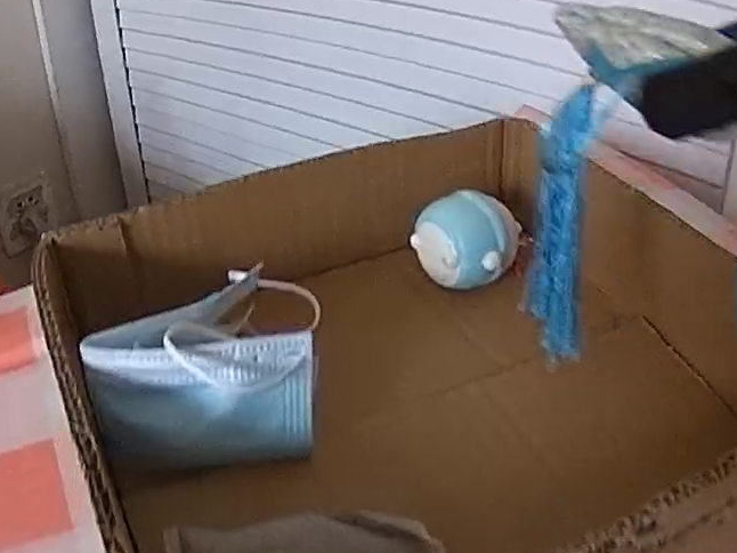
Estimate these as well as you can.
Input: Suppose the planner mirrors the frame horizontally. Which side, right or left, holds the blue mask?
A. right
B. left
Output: A.
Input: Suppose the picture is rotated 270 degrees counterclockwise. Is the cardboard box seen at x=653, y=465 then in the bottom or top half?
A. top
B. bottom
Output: B.
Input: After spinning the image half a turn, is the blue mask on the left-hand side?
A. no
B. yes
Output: A.
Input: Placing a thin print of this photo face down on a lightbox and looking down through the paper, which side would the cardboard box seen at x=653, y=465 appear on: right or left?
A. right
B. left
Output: B.
